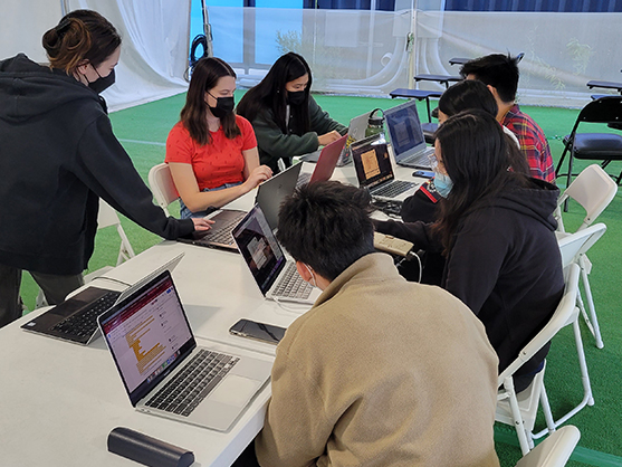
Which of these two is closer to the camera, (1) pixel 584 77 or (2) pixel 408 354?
(2) pixel 408 354

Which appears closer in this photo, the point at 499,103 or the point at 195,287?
the point at 195,287

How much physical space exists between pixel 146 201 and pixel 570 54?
7.80m

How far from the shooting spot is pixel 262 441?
136 centimetres

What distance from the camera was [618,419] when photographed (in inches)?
98.3

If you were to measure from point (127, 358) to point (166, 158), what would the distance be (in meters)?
1.63

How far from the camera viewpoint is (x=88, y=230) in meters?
2.15

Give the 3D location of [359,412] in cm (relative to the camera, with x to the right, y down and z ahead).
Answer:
(8, 32, 113)

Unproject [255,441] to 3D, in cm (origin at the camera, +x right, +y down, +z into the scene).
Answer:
(-13, 47, 141)

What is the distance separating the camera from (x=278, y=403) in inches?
48.9

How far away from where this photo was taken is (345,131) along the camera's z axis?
3.82m

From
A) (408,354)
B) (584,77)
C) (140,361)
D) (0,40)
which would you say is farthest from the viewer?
(584,77)

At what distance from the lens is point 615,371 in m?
2.82

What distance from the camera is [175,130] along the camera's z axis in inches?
111

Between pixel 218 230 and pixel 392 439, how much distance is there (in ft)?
4.72

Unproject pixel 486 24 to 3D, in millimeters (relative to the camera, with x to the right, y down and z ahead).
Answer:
(2243, -2697, 8680)

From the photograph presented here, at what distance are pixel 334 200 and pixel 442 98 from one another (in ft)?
5.47

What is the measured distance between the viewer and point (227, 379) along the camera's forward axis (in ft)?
4.80

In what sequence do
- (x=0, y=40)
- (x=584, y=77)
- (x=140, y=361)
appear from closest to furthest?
(x=140, y=361) → (x=0, y=40) → (x=584, y=77)

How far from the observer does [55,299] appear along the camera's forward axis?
2.17 metres

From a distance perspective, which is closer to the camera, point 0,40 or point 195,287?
point 195,287

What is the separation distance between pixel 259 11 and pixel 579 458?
8332mm

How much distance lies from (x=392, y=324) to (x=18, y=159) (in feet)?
4.33
